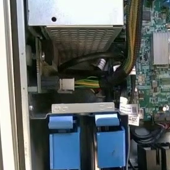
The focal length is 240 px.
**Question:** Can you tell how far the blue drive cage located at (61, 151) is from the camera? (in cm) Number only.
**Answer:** 16.6

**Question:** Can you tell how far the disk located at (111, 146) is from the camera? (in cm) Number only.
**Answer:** 16.7

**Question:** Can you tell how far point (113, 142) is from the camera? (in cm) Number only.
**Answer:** 16.7

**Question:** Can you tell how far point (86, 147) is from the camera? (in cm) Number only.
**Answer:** 18.7

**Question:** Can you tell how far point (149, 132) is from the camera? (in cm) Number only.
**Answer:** 31.1

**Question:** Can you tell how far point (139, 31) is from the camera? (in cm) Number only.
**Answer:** 23.0

